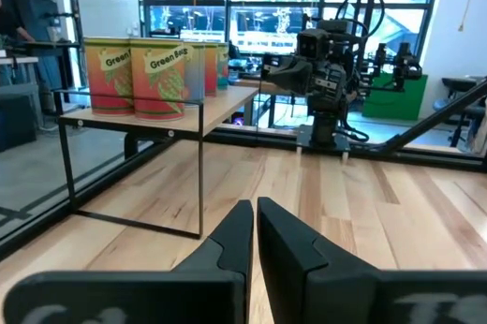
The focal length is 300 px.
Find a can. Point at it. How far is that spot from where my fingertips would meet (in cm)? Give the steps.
Where the fingertips would meet: at (253, 212), depth ≈ 11.0 cm
Can: at (108, 51), depth ≈ 37.5 cm
Forward = object depth − fingertip depth = 37.5 − 11.0 = 26.5 cm
Right of the fingertips ≈ -15.5 cm
Down from the fingertips ≈ -15.3 cm
Distance = √(forward² + right² + down²) = √(26.5² + (-15.5)² + (-15.3)²) = 34.3 cm
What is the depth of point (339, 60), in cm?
61.0
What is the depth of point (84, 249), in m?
0.376
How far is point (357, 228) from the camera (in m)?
0.442
